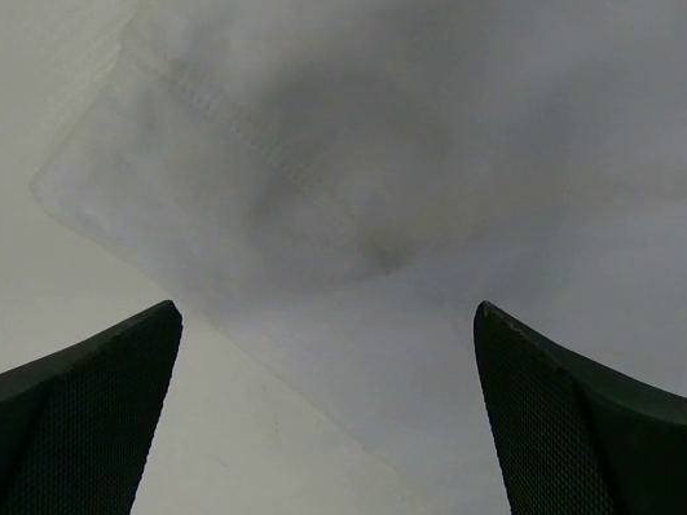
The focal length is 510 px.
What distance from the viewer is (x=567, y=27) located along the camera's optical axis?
0.157m

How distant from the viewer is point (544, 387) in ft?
0.311

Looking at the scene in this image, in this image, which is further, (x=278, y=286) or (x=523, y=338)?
(x=278, y=286)

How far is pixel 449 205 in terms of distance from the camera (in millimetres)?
183

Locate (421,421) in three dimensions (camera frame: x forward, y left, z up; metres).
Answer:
(0.223, -0.034, -0.072)

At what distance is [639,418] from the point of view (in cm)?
6.7

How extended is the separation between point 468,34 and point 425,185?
0.051 metres

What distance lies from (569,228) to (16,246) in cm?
21.4

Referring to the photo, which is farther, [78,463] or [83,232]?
[83,232]

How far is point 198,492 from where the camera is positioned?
249 millimetres

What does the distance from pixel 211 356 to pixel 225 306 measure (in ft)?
0.085

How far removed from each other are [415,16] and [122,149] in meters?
0.112

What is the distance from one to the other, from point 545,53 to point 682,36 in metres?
0.042

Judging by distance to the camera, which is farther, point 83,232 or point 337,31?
point 83,232

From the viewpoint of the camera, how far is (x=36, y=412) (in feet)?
0.263

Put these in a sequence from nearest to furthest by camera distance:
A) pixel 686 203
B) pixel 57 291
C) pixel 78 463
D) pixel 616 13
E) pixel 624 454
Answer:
pixel 624 454, pixel 78 463, pixel 616 13, pixel 686 203, pixel 57 291

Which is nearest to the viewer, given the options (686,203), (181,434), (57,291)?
(686,203)

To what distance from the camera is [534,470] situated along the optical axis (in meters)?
0.100

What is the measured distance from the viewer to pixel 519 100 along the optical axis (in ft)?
0.548

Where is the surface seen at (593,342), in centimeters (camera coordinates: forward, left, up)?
(20.1, -9.9, -3.4)

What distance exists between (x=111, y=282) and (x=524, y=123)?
0.168m

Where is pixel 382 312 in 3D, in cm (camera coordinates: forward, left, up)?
(20.3, -1.5, -2.2)

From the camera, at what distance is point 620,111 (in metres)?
0.166
